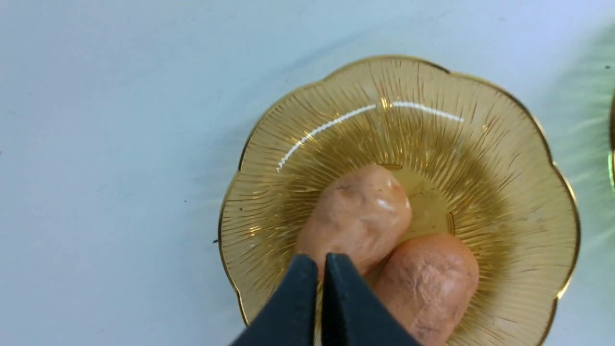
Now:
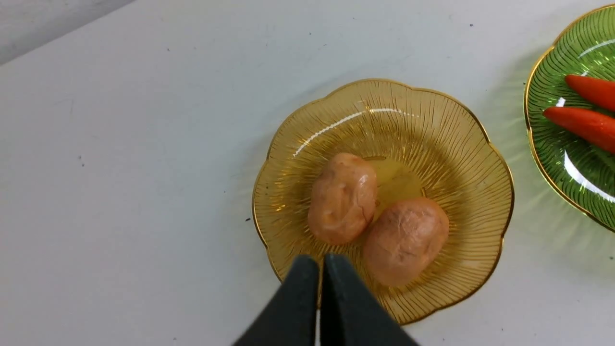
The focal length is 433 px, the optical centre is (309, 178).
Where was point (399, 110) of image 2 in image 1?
[426, 103]
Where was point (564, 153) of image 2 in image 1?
out of view
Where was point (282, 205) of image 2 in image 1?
[259, 228]
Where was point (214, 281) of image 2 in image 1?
[171, 312]
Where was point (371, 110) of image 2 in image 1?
[386, 101]
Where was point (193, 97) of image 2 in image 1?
[144, 61]
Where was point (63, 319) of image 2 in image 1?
out of view
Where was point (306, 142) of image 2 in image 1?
[298, 143]
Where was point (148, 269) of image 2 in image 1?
[88, 290]
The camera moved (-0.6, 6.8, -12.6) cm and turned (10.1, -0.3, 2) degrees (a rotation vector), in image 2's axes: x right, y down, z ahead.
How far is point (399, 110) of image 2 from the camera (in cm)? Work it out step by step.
Same point in image 1: (426, 103)
Lens distortion: small
Corrected for the turn = (426, 103) rotated by (-10.1, 0.3, -2) degrees = (425, 176)
Parallax in y = 176 - 110 = 66 px
Pixels from centre = 176 - 178 = -2 px
Depth = (focal length * move down - pixels from centre * move ahead) / parallax = (433 * 6.8 - (-2) * (-12.6)) / 66 = (2944.4 - 25.2) / 66 = 2919.2 / 66 = 44.2 cm
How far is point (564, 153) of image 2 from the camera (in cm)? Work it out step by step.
Same point in image 1: out of view, so can't triangulate
Estimated depth ~ 42.8 cm
